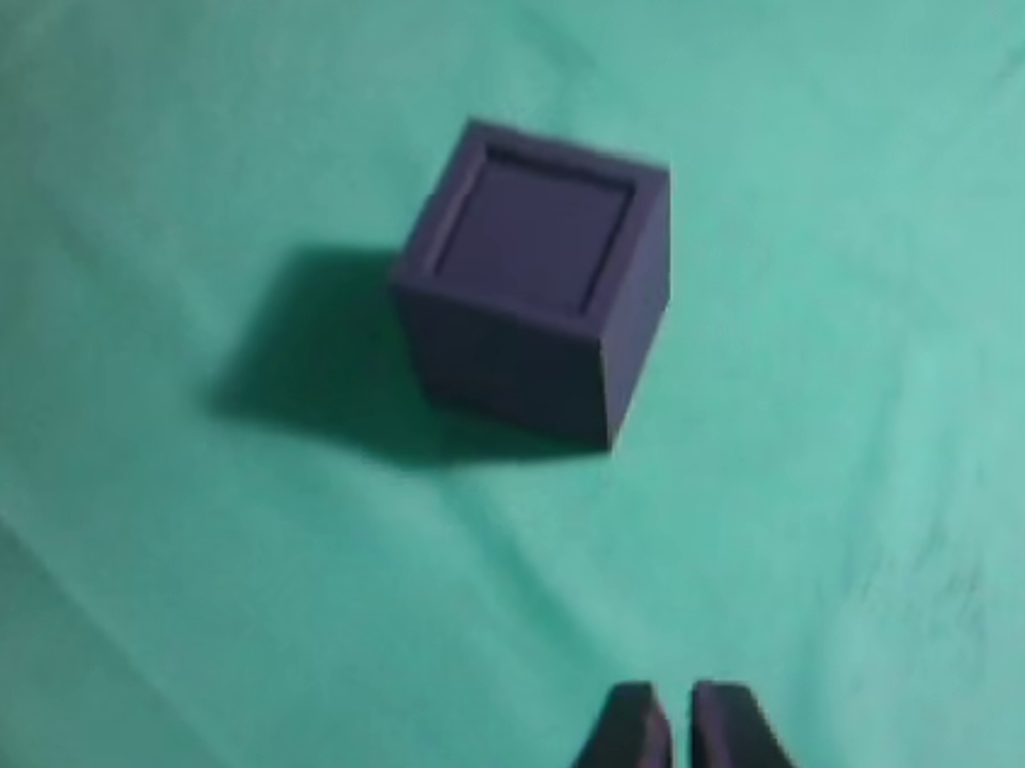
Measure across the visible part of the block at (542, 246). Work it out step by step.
True size ~ 10.9 cm
Edge pixels: (491, 416), (574, 144)
Size in the image = sqrt((574 - 491)**2 + (416 - 144)**2) = 284 px
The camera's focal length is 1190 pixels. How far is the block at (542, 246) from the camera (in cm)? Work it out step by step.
Distance from the camera = focal length * true size / size in the image = 1190 * 10.9 / 284 = 45.7 cm
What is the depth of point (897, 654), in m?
0.435
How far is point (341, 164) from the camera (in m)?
0.540
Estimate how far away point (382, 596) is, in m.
0.442
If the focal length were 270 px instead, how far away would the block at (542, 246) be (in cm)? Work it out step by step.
Distance from the camera = focal length * true size / size in the image = 270 * 10.9 / 284 = 10.4 cm
